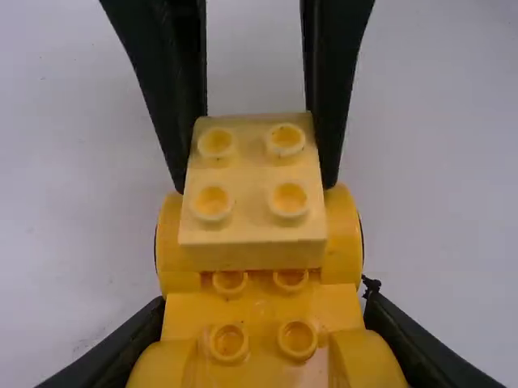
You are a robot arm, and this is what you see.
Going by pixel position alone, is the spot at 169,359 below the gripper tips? Yes
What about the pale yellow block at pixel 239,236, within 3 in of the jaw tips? Yes
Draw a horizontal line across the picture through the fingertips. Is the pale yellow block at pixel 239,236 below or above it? Above
